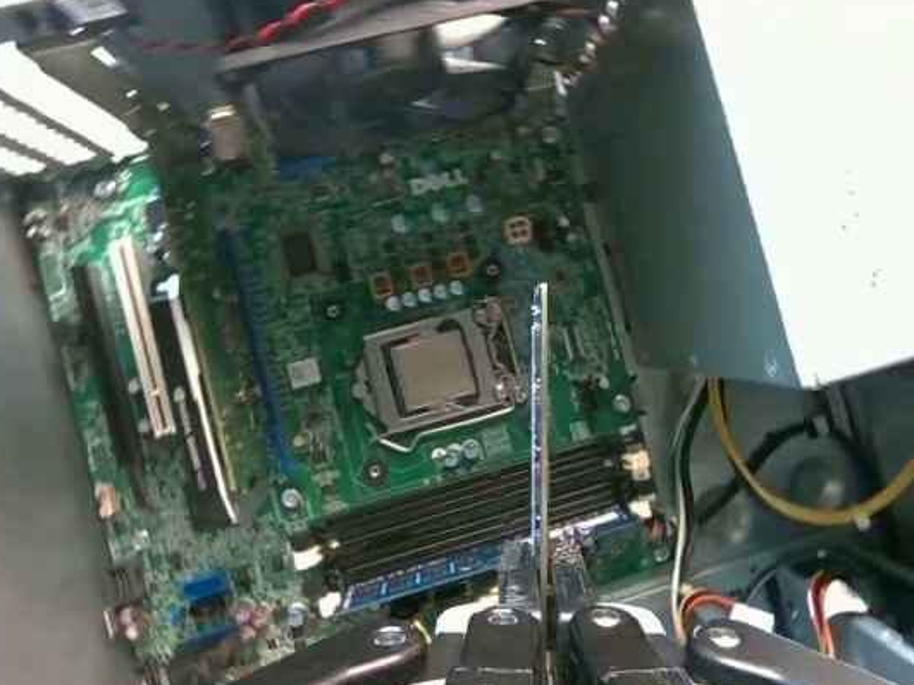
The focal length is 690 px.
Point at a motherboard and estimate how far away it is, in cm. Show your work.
Pixel: (291, 333)
Opposite edges: (80, 431), (607, 292)
Apparent size = √((607 − 80)² + (431 − 292)²) = 545 px
Physical size ≈ 24.6 cm
Depth = focal length × physical size / apparent size = 690 × 24.6 / 545 = 31.1 cm
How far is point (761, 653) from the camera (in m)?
0.095
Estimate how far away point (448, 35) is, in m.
0.213
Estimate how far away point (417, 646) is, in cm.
9.9
